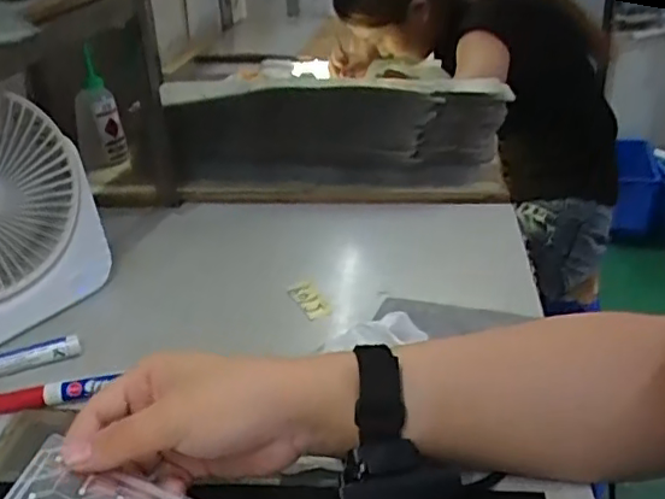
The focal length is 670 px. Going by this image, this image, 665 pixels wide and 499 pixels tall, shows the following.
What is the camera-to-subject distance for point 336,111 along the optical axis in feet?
2.668

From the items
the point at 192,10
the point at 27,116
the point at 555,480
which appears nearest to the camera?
the point at 555,480

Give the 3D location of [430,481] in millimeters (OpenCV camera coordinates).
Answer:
(53, 125, 363)

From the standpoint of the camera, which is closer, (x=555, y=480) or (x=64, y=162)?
(x=555, y=480)

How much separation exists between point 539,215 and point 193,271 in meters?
0.759

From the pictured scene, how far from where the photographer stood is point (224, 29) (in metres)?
1.748

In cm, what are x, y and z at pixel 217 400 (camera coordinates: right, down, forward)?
(-6.2, 8.1, 36.1)

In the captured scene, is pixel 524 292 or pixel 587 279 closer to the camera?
pixel 524 292

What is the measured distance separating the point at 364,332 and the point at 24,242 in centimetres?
28.7

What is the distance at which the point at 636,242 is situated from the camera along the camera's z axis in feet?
8.496

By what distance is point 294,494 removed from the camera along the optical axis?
396 millimetres

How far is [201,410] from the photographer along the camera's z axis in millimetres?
361

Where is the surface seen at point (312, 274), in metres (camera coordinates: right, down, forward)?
(-0.023, 0.029, 0.784)

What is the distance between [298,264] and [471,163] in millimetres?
243

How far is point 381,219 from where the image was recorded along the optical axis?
75.7 cm

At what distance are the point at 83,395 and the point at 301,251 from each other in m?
0.337

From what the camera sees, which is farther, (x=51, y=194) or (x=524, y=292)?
(x=524, y=292)

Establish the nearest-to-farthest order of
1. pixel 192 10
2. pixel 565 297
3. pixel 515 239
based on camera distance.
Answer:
pixel 515 239, pixel 565 297, pixel 192 10

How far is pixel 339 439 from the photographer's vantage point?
0.373m

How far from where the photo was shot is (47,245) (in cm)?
56.3

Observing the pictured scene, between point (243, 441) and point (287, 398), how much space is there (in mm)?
33

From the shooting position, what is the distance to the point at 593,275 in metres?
1.347

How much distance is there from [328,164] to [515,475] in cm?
52.1
